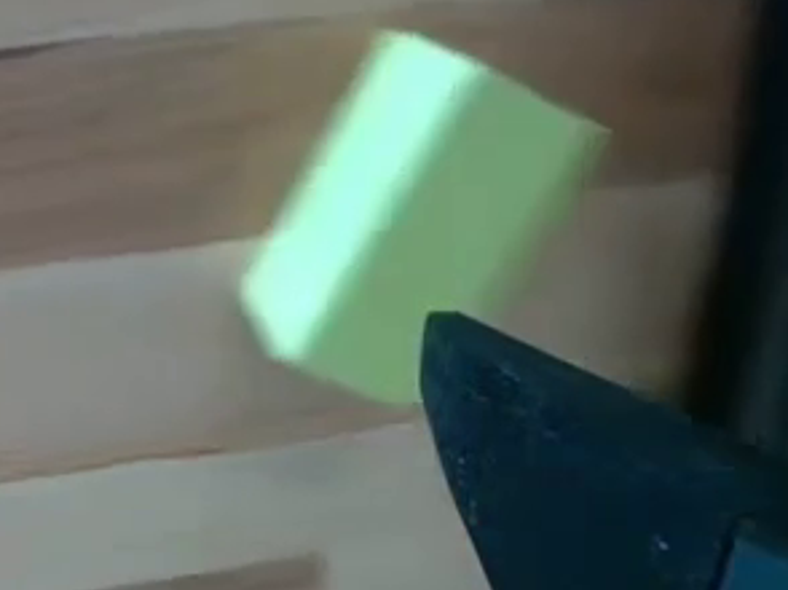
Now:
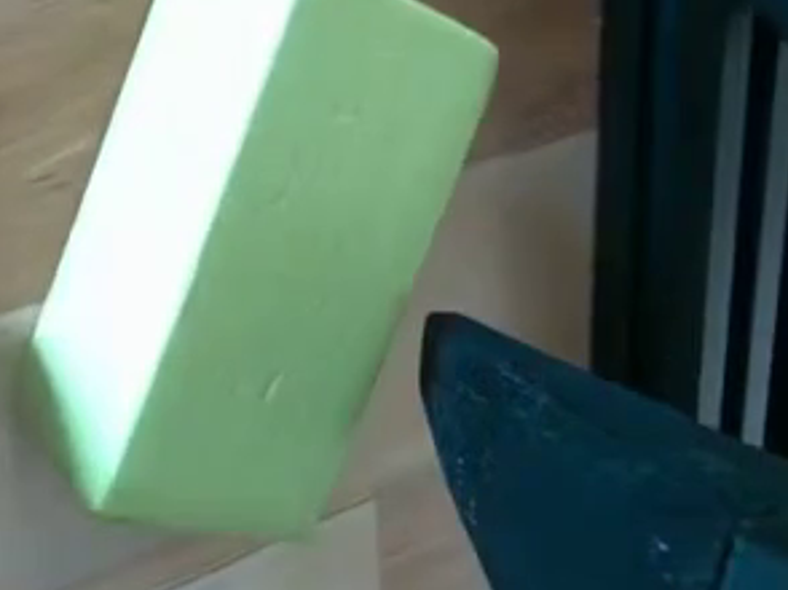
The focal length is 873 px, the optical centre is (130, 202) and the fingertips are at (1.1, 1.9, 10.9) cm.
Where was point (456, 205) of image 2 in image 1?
[588, 215]
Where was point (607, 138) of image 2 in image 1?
[737, 181]
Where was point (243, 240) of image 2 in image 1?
[391, 238]
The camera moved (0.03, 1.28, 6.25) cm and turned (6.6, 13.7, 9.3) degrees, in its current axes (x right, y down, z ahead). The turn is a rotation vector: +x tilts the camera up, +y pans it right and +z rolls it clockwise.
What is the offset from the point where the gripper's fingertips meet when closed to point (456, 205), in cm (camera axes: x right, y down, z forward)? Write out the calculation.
Match in image 1: (588, 215)
Lens distortion: small
With the camera's turn undone = (588, 215) rotated by (-6.6, -13.7, -9.3) degrees = (353, 258)
Disparity in x = 353 - 456 = -103 px
Pixels from centre = 353 - 130 = 223 px
Depth = (focal length · move right - pixels from centre · move ahead) / disparity = (873 · 0.03 - 223 · 6.25) / (-103) = (26.19 - 1393.75) / (-103) = -1367.56 / (-103) = 13.3 cm
Right of the camera = (x - centre x) · depth / focal length = (456 - 130) · 13.3 / 873 = 5.0 cm
Down from the camera = (y - centre y) · depth / focal length = (205 - 202) · 13.3 / 873 = 0.0 cm
Offset = (right, down, depth) - fingertips = (5.0, 0.0, 13.3) - (1.1, 1.9, 10.9) = (3.9, -1.9, 2.4) cm
Would the fingertips close on that exact spot? no
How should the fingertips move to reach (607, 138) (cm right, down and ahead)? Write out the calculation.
Match in image 1: (737, 181)
Lens distortion: small
With the camera's turn undone = (737, 181) rotated by (-6.6, -13.7, -9.3) degrees = (465, 208)
Disparity in x = 465 - 607 = -142 px
Pixels from centre = 465 - 130 = 335 px
Depth = (focal length · move right - pixels from centre · move ahead) / disparity = (873 · 0.03 - 335 · 6.25) / (-142) = (26.19 - 2093.75) / (-142) = -2067.56 / (-142) = 14.6 cm
Right of the camera = (x - centre x) · depth / focal length = (607 - 130) · 14.6 / 873 = 8.0 cm
Down from the camera = (y - centre y) · depth / focal length = (138 - 202) · 14.6 / 873 = -1.1 cm
Offset = (right, down, depth) - fingertips = (8.0, -1.1, 14.6) - (1.1, 1.9, 10.9) = (6.9, -3.0, 3.7) cm
Would the fingertips close on that exact spot? no
